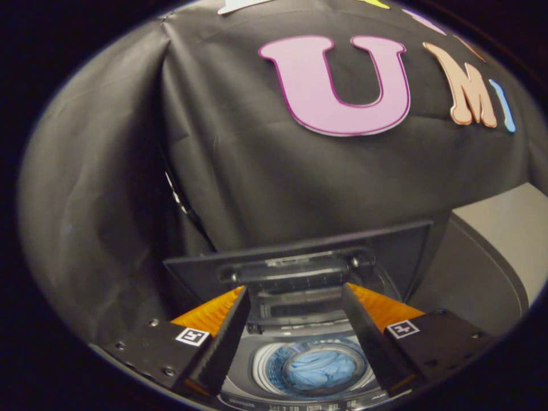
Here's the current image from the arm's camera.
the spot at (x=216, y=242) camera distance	453 millimeters
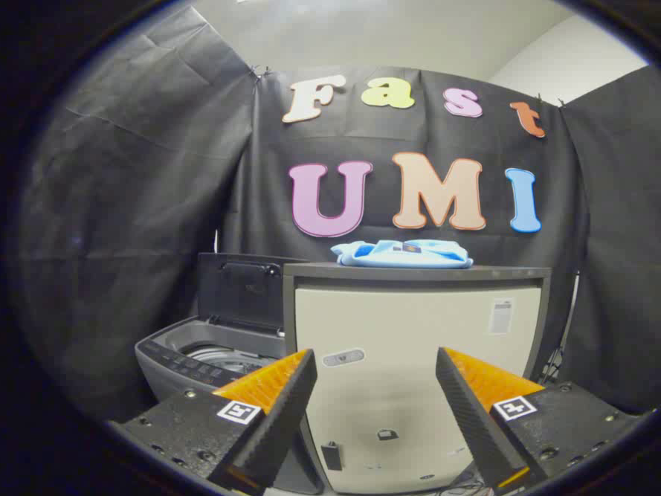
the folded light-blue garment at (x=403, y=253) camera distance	313 millimeters
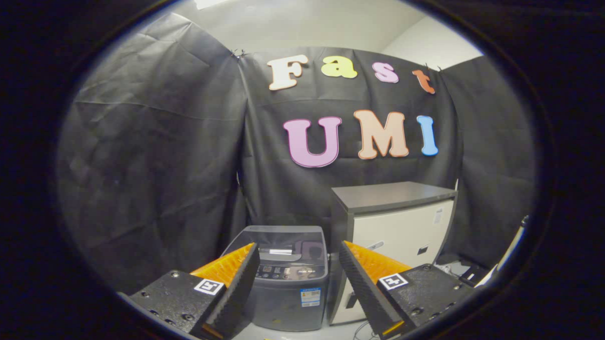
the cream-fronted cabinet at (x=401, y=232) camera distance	284 millimeters
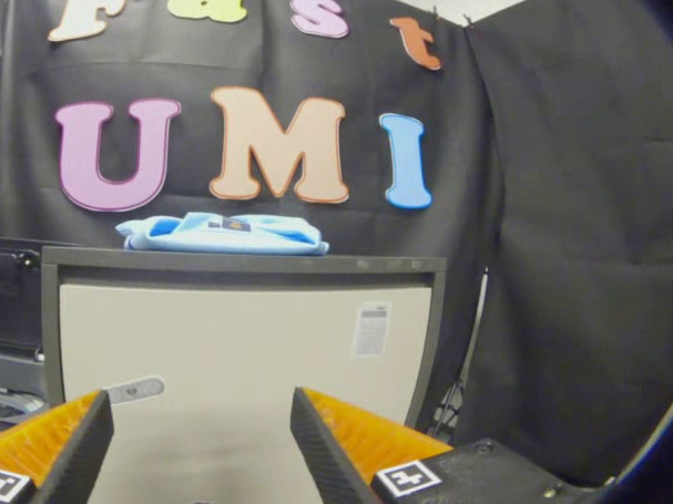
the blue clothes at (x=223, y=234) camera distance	301 millimeters
